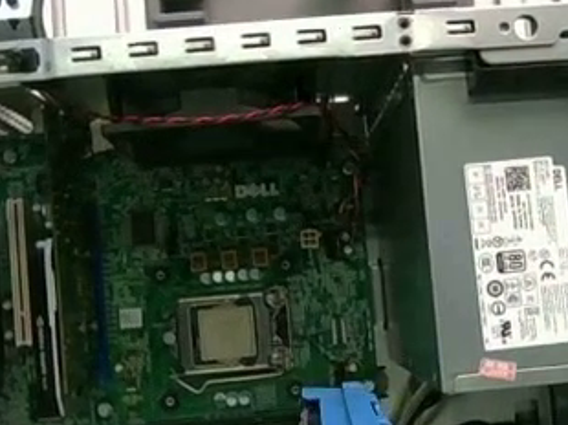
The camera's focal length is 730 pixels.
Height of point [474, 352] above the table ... 15.8 cm
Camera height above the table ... 45.3 cm
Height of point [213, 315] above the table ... 2.2 cm
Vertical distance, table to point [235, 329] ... 2.2 cm
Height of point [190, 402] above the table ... 2.0 cm
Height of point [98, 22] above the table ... 0.0 cm
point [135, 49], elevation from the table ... 17.2 cm
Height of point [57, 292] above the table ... 8.8 cm
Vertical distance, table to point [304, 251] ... 1.9 cm
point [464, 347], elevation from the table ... 15.8 cm
